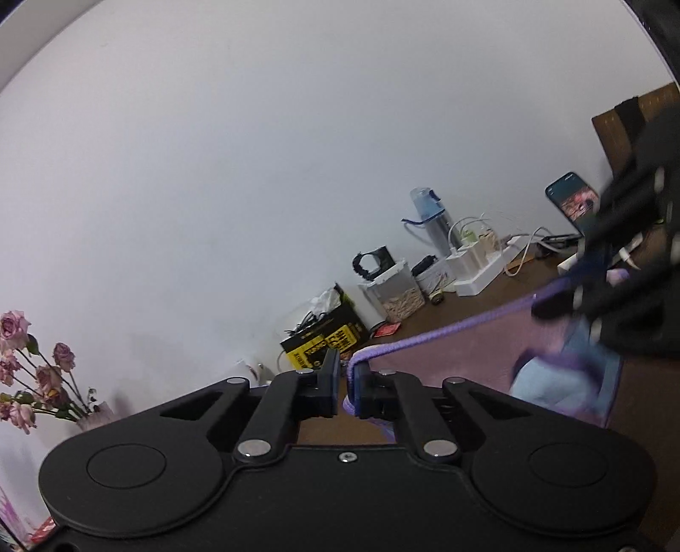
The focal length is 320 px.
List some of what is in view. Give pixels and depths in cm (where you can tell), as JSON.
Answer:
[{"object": "yellow-black box", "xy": [323, 340], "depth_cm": 69.2}, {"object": "propped phone", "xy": [572, 204], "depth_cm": 38.1}, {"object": "water bottle", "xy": [429, 221]}]

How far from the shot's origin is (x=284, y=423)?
0.070m

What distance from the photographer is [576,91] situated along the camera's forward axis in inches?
31.46

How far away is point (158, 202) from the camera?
0.697 meters

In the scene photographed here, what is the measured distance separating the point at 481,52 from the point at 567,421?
3.783 feet

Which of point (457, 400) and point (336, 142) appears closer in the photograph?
point (457, 400)

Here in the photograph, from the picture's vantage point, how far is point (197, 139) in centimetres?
70.5

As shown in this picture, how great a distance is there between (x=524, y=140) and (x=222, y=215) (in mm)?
928

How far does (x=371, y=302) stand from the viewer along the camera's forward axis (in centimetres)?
76.7

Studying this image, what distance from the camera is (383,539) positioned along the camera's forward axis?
0.119ft

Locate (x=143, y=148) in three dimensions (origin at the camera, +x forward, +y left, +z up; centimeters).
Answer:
(67.6, 56.4, 35.6)

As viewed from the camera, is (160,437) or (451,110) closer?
(160,437)

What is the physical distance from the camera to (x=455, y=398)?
3.14 inches

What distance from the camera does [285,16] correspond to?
712 mm

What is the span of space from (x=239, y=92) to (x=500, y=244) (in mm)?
768

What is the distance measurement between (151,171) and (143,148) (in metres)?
0.080

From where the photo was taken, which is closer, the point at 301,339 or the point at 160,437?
the point at 160,437

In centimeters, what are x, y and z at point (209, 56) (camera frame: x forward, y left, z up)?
(68.4, 40.8, 65.0)
